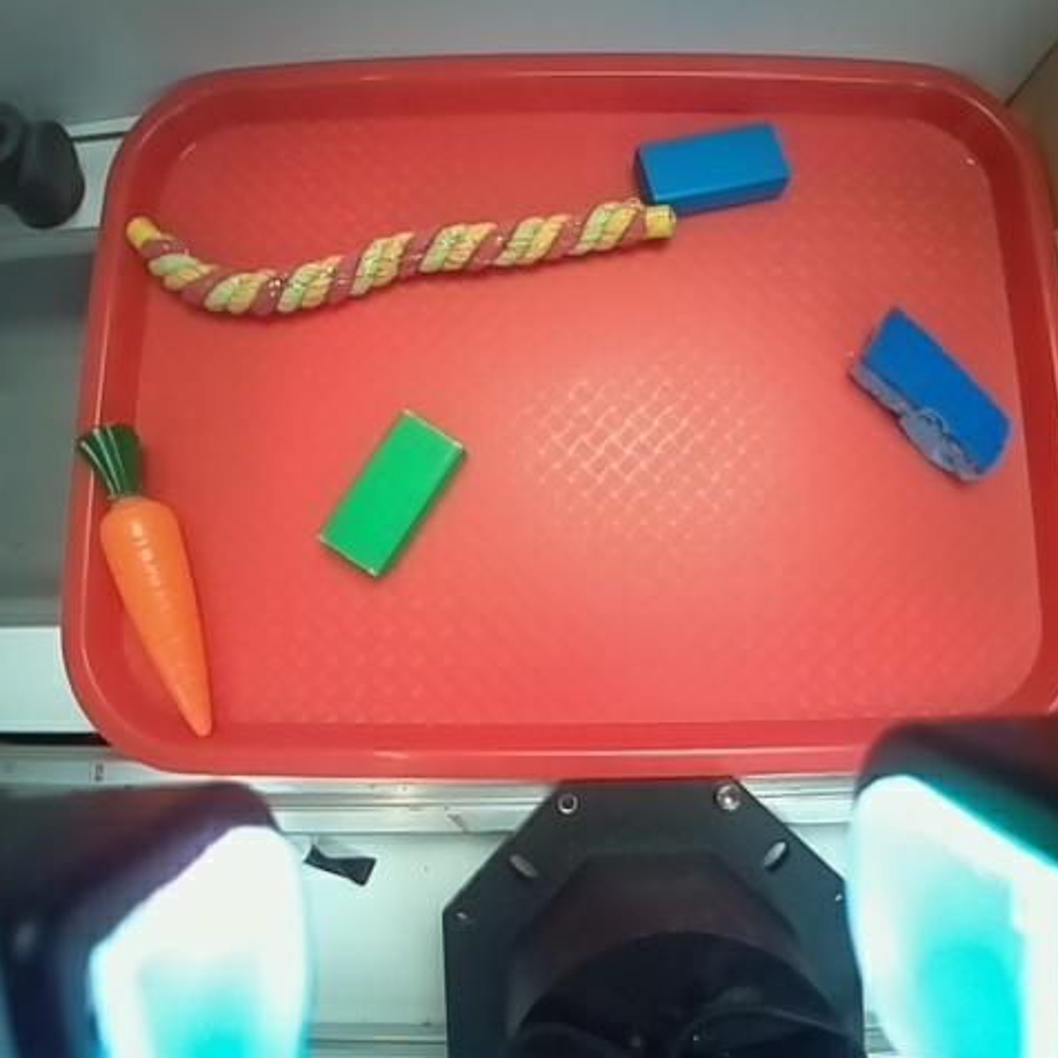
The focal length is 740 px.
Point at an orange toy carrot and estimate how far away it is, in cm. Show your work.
Pixel: (152, 579)
Opposite edges: (98, 428), (212, 725)
Size in pixels = sqrt((212 - 98)^2 + (725 - 428)^2) = 318 px
Physical size: about 12.4 cm
Depth = focal length * physical size / size in pixels = 740 * 12.4 / 318 = 28.9 cm
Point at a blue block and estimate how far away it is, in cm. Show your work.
Pixel: (712, 170)
Opposite edges: (641, 182), (786, 157)
Size in pixels = sqrt((786 - 641)^2 + (182 - 157)^2) = 147 px
Physical size: about 6.4 cm
Depth = focal length * physical size / size in pixels = 740 * 6.4 / 147 = 32.2 cm
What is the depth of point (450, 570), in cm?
29.4
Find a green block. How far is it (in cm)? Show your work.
Pixel: (392, 496)
Opposite edges: (346, 561), (437, 430)
Size in pixels = sqrt((437 - 346)^2 + (561 - 430)^2) = 160 px
Physical size: about 6.2 cm
Depth = focal length * physical size / size in pixels = 740 * 6.2 / 160 = 28.7 cm
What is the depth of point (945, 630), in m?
0.299
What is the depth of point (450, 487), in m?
0.298
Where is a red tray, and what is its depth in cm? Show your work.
Pixel: (576, 736)
Opposite edges: (583, 56), (583, 776)
Size in pixels = 776 - 56 = 720 px
Physical size: about 30.0 cm
Depth = focal length * physical size / size in pixels = 740 * 30.0 / 720 = 30.8 cm
